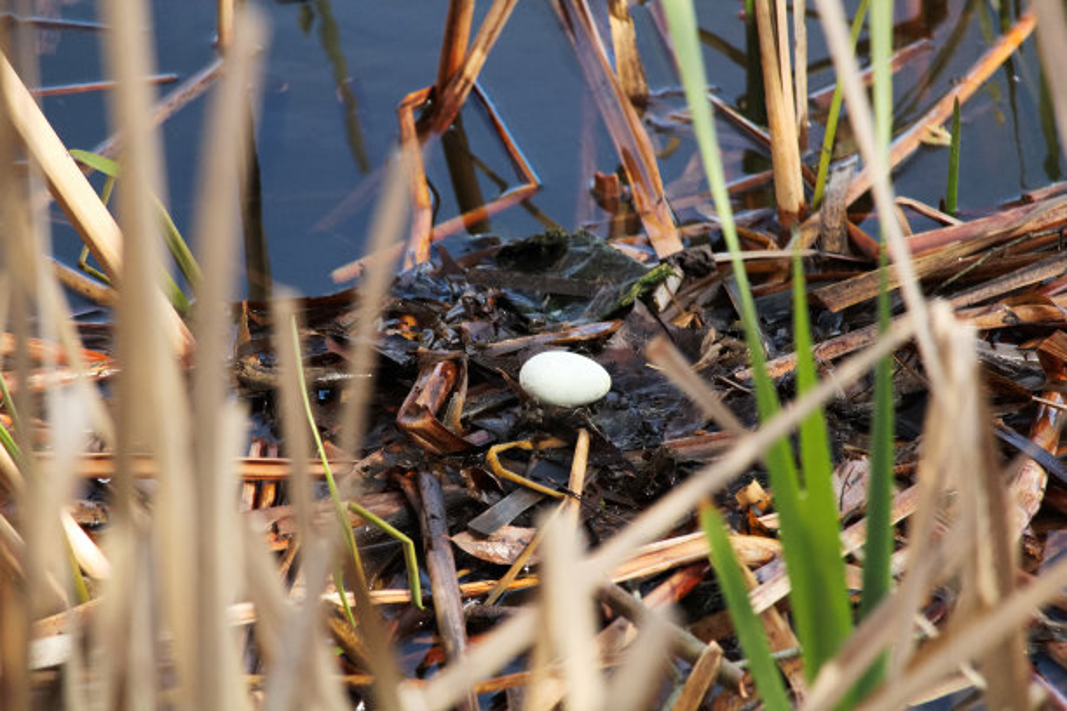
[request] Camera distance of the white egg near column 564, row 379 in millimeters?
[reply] 1047 mm
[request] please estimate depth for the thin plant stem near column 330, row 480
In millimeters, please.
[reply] 804 mm
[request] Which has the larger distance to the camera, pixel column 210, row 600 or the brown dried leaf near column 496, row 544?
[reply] The brown dried leaf near column 496, row 544
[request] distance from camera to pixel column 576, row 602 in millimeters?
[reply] 558 mm
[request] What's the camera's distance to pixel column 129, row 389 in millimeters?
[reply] 559 mm
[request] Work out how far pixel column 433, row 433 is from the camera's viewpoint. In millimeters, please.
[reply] 1041 mm
